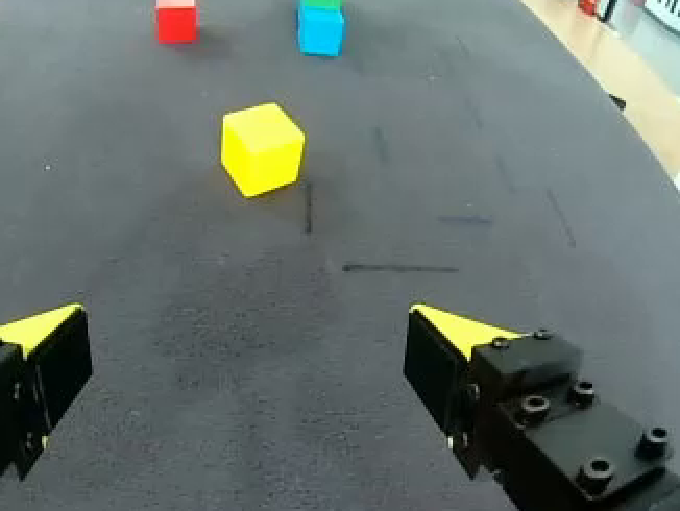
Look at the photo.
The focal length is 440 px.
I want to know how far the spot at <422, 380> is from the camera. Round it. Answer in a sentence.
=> The spot at <422, 380> appears at a camera distance of 11 centimeters.
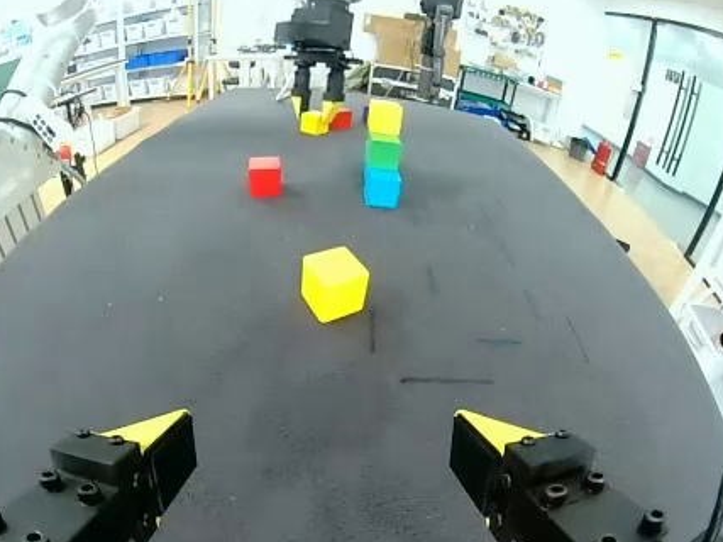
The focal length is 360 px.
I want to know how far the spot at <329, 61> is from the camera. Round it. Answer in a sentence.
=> The spot at <329, 61> appears at a camera distance of 45 centimeters.
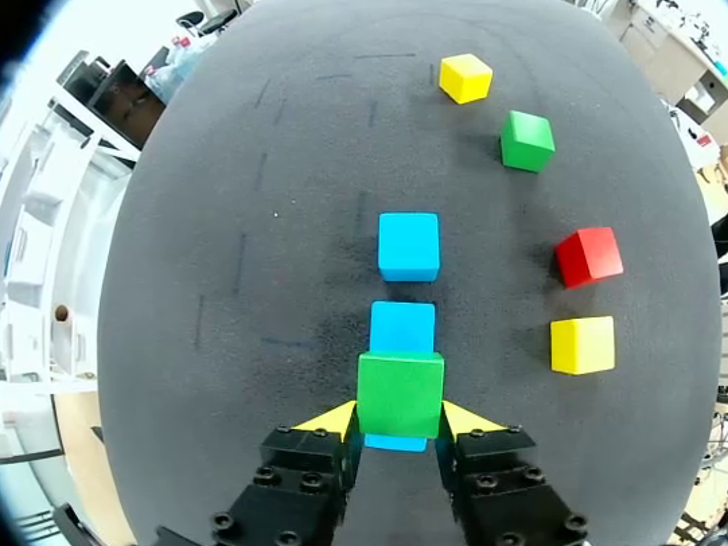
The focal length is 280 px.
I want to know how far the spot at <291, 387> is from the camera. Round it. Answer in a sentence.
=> The spot at <291, 387> appears at a camera distance of 16 centimeters.
